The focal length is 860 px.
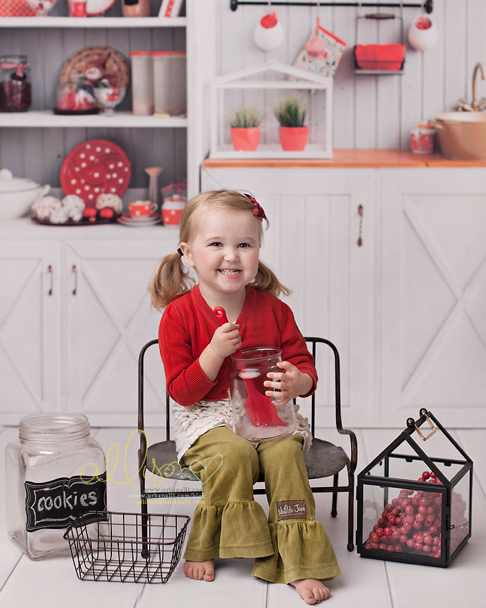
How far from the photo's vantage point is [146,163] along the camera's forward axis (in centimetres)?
357

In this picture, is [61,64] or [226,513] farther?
[61,64]

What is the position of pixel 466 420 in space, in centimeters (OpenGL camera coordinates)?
(86, -45, -327)

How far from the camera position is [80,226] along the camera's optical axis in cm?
329

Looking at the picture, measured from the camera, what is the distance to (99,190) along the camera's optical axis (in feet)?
11.4

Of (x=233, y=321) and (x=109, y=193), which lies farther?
(x=109, y=193)

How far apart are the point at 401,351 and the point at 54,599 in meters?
1.66

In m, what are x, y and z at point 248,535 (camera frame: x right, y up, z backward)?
(0.01, -0.56, -2.07)

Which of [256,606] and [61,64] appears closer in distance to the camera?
[256,606]

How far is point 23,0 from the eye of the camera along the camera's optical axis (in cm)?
328

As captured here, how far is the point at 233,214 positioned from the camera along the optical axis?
2170mm

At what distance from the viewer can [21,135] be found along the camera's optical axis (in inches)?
141

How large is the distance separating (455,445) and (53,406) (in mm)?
1616

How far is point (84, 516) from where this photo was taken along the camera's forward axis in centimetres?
227

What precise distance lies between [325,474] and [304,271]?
1144 millimetres

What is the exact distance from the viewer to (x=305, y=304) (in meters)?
3.20

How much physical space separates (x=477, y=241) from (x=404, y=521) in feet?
4.33

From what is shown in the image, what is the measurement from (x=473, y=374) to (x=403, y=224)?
633mm

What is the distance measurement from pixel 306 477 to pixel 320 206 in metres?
1.28

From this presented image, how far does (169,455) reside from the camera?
90.4 inches

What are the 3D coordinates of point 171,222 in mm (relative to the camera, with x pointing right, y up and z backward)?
(-275, 312, -3277)
